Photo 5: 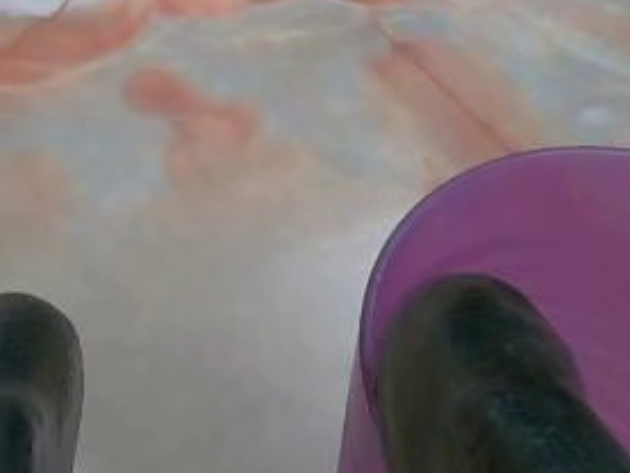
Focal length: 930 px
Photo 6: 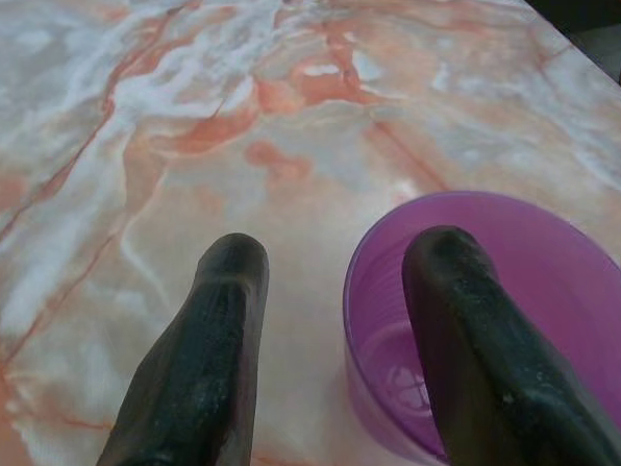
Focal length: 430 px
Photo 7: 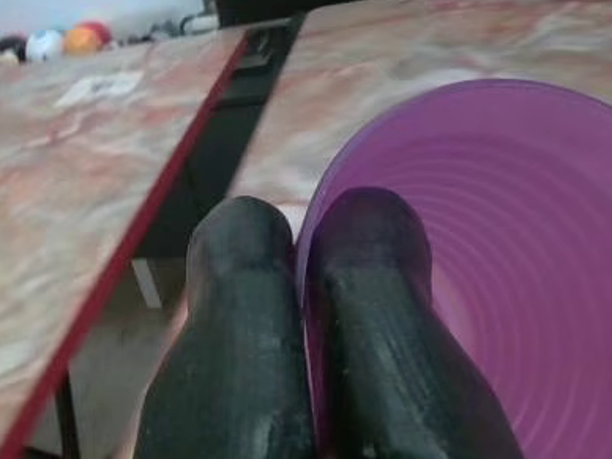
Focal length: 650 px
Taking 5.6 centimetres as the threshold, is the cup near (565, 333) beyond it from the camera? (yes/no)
Yes
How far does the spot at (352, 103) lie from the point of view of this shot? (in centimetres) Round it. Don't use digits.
Fifty-three centimetres
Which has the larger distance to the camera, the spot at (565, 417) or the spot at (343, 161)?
The spot at (565, 417)
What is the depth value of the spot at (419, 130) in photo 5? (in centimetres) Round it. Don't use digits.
Twenty-seven centimetres
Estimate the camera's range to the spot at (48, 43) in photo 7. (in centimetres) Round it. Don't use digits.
One hundred thirty-two centimetres
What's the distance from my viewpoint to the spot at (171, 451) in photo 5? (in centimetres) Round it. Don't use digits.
Nineteen centimetres
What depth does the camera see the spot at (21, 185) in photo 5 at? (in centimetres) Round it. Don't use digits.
Twenty-four centimetres
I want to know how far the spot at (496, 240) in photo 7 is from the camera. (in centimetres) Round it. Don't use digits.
Fourteen centimetres
